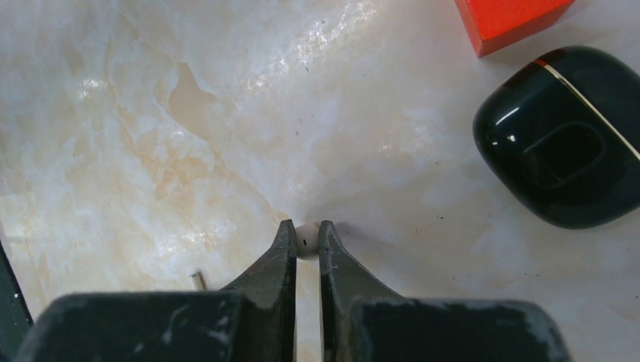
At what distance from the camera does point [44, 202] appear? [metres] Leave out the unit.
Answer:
0.241
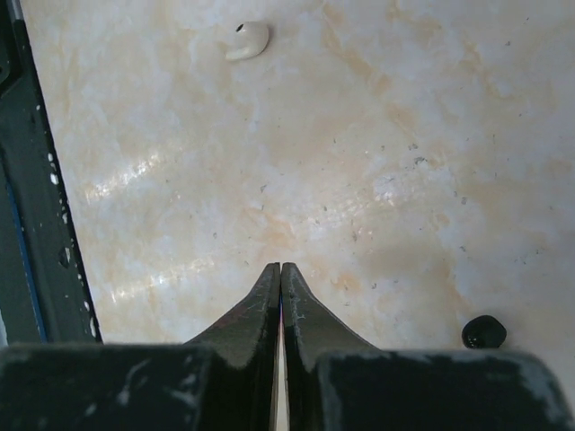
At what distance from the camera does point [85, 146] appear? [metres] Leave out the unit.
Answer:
0.302
